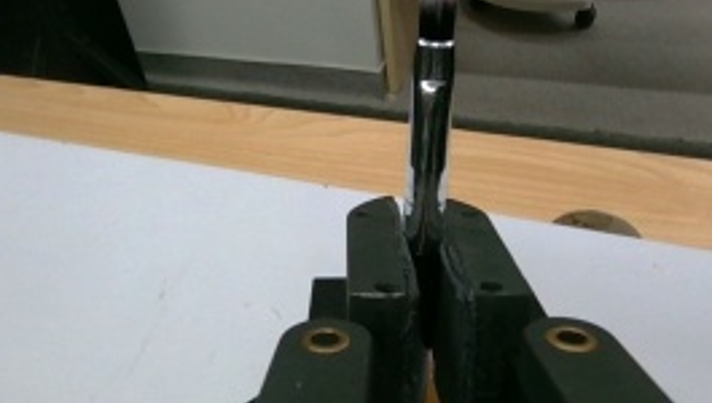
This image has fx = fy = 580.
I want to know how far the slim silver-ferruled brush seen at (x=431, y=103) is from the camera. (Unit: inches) Approximately 3.5 in.
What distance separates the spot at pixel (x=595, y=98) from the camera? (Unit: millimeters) About 1432 mm from the camera.
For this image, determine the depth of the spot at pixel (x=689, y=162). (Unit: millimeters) The depth is 341 mm.
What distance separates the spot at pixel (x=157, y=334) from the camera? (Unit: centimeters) That's 26.9 cm.
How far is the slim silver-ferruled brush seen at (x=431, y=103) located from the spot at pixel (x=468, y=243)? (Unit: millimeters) ~22 mm
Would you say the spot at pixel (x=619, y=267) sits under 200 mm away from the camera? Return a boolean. False
